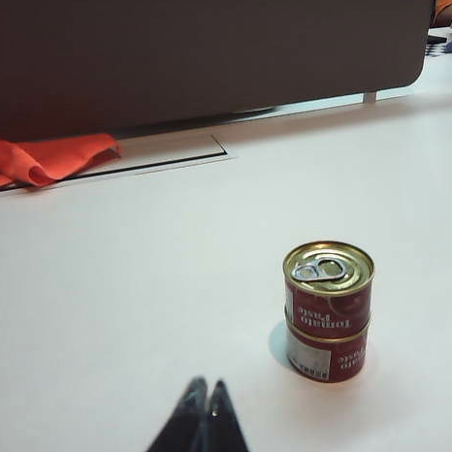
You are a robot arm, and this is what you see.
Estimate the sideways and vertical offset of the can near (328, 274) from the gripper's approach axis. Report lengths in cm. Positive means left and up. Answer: -5.2, -7.3
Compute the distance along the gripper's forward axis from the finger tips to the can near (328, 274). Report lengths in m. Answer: 0.145
